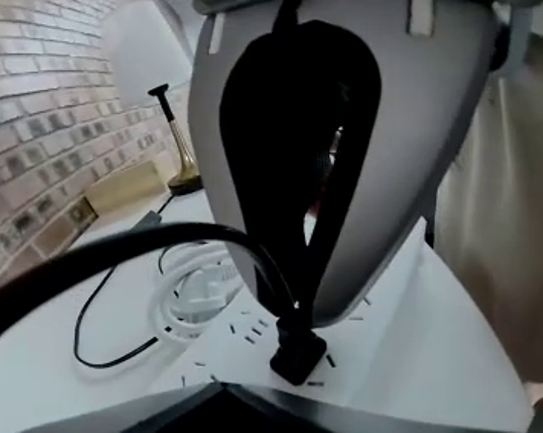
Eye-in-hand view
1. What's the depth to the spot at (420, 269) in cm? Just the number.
17.8
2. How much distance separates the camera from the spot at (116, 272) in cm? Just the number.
26.2
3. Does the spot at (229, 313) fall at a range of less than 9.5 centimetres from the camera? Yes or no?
no
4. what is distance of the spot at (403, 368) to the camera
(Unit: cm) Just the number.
11.2
